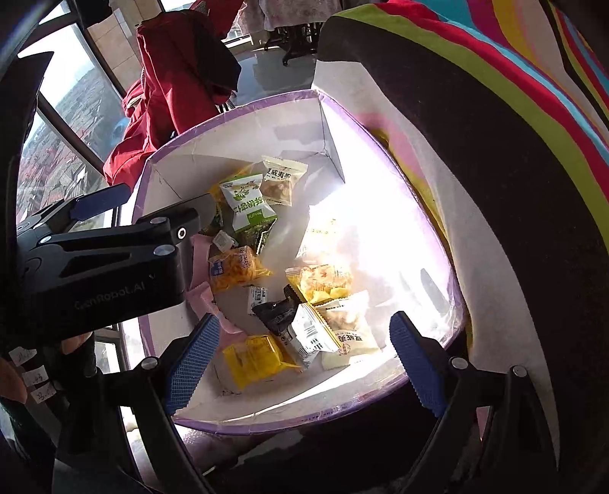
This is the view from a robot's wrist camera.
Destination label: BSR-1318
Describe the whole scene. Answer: A white box with a purple rim sits in the middle, holding a number of small packets in yellow, orange, green, white and clear wrapping. Black gripper parts with blue pads reach in from the left and the bottom, and colourful striped fabric fills the right side. Behind the box are a red jacket and large windows looking out over a built-up area.
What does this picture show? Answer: A black gripper is held over a white, purple-edged box containing small packaged snacks, with windows and a red jacket in the background.
The box at (254,130) and the surface at (273,144): distance? Answer: 3.9 cm.
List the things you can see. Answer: I can see a black gripper with blue pads, a white box with a purple edge, small snack packets, a red jacket, striped fabric and windows.
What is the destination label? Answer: The destination label is BSR-1318.
